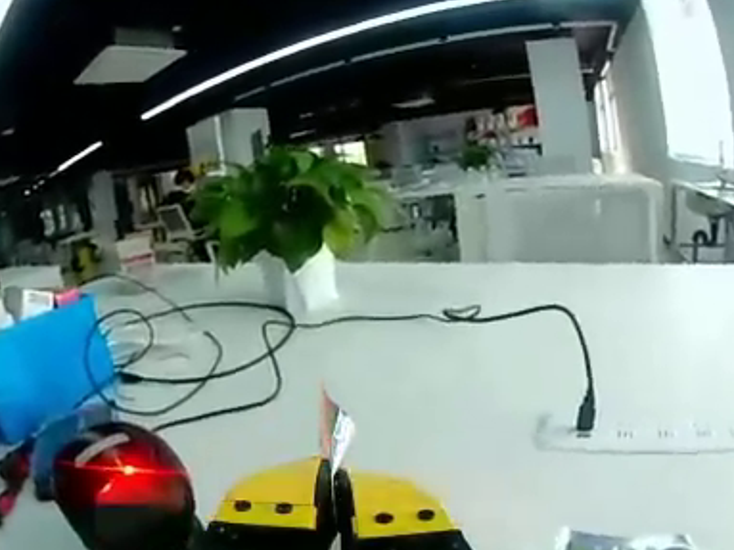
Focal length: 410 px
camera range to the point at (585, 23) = 3.57 m
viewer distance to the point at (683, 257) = 1.95 m
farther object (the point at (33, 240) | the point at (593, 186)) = the point at (33, 240)
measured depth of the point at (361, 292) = 0.83 m
